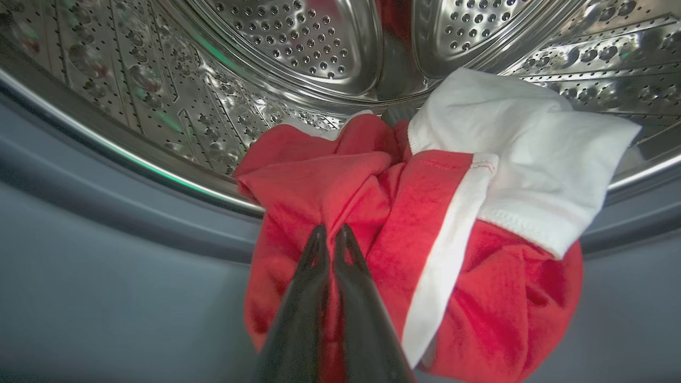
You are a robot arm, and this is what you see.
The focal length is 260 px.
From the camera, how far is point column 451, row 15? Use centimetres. 27.6 cm
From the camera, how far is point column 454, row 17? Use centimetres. 27.7 cm
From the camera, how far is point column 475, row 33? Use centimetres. 28.0 cm
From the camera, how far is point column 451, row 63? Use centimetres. 29.9 cm
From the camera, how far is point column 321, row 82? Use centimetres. 33.9 cm
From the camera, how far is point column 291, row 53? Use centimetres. 31.8 cm
